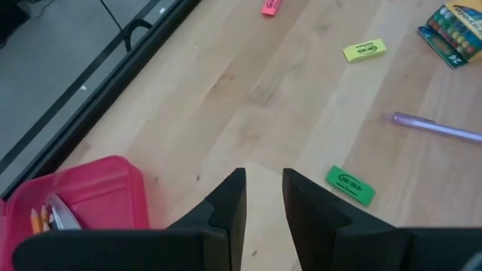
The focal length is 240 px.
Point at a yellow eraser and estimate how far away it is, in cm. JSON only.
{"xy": [365, 50], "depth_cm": 31.1}
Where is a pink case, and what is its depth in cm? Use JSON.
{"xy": [83, 196], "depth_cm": 28.7}
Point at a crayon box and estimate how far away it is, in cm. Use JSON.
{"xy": [456, 31], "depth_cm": 28.7}
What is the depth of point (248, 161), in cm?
28.0
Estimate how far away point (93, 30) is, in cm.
164.9
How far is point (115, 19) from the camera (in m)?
1.652
